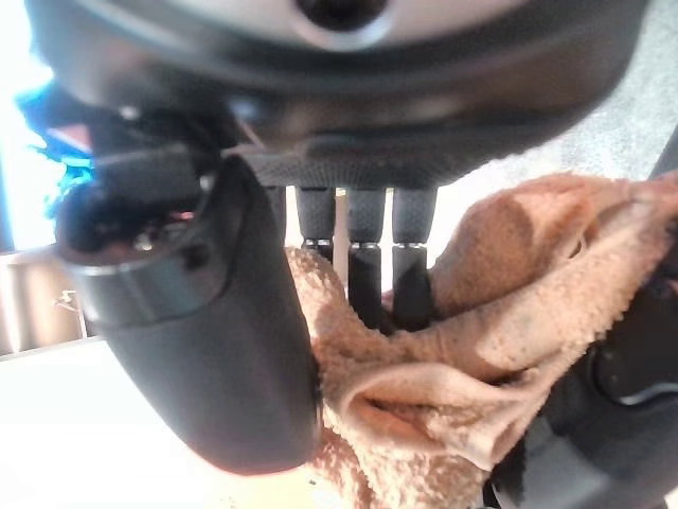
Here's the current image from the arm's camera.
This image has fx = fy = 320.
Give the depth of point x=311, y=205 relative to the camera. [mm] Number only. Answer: 134
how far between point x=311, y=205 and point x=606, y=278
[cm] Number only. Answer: 10.0
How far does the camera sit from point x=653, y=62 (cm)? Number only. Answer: 50.6
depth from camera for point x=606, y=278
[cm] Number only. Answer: 8.6
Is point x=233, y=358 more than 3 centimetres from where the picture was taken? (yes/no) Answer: yes
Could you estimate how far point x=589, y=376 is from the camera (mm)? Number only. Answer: 93
